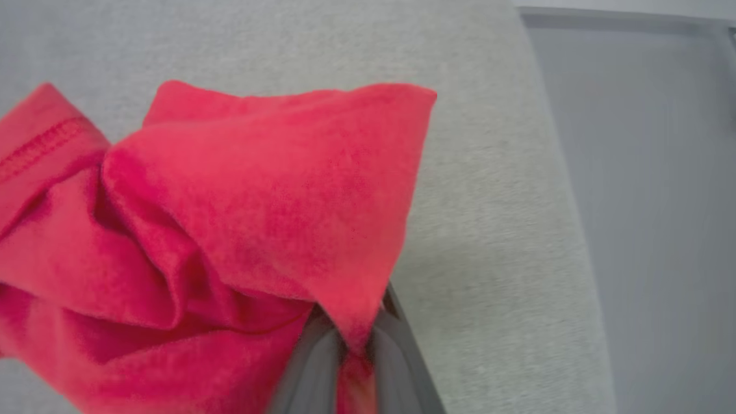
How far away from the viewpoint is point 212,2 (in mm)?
252

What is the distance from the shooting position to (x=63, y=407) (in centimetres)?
15.8

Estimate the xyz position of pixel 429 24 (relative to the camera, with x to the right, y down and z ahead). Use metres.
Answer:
(0.050, -0.149, 0.264)

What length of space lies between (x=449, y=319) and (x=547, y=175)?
123 mm

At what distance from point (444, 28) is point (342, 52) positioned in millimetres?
89

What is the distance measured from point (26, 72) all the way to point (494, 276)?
35.9 cm

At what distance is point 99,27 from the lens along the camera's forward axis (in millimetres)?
233

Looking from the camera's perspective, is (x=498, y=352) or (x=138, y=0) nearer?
(x=498, y=352)

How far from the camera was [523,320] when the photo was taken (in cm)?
19.6

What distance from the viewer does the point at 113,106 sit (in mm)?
207

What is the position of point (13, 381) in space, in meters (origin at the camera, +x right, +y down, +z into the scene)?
(-0.199, 0.098, 0.157)

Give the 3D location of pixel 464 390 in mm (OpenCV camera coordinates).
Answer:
(55, 106, 183)

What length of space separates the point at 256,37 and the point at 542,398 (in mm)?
313

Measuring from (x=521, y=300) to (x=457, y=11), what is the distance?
23.8 centimetres

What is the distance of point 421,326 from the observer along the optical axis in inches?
7.41

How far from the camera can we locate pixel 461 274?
7.88 inches

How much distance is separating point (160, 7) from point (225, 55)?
8.0 centimetres

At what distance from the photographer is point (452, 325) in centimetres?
19.1

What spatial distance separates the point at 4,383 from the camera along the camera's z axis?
0.16 metres

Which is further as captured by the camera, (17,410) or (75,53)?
(75,53)
